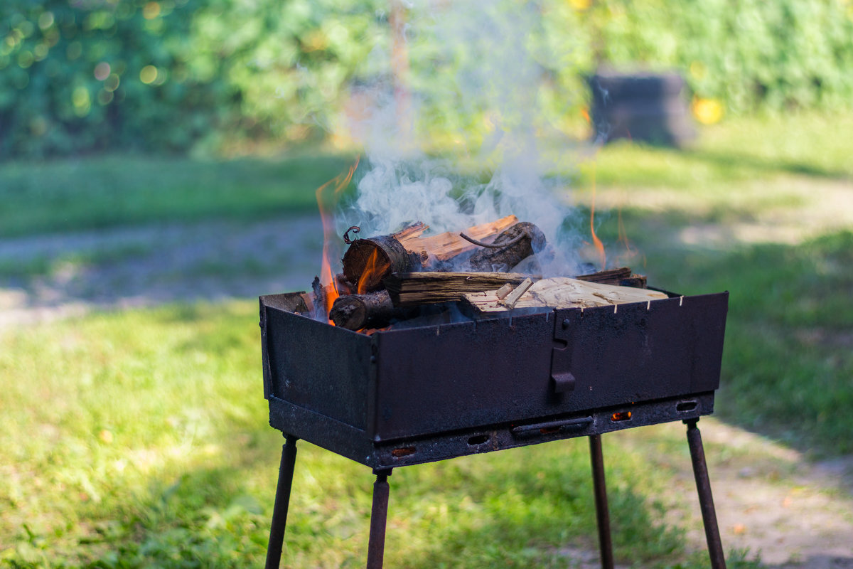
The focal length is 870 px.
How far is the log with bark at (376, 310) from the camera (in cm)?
207.8
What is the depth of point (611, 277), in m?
2.404
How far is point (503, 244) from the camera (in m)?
2.365
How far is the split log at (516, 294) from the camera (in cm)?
212.5
